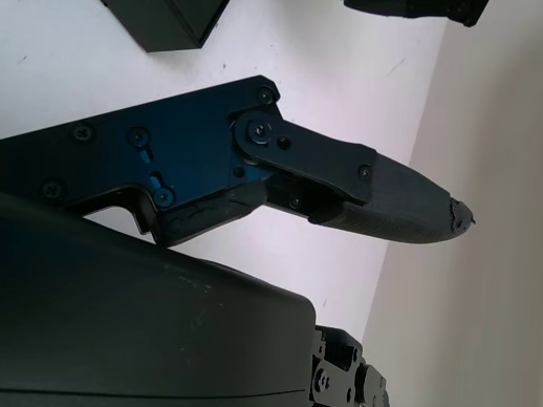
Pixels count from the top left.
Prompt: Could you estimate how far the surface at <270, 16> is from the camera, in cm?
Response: Relative to the camera, the surface at <270, 16> sits at a depth of 32.6 cm.

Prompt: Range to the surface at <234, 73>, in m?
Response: The camera sees the surface at <234, 73> at a depth of 0.298 m.

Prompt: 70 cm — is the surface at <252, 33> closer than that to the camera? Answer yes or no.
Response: Yes.

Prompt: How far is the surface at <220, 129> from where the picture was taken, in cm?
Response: From where the picture was taken, the surface at <220, 129> is about 8.6 cm away.

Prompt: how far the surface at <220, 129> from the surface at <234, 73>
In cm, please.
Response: The real-world distance between the surface at <220, 129> and the surface at <234, 73> is approximately 22.6 cm.

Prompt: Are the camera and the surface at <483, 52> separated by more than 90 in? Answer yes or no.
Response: No.

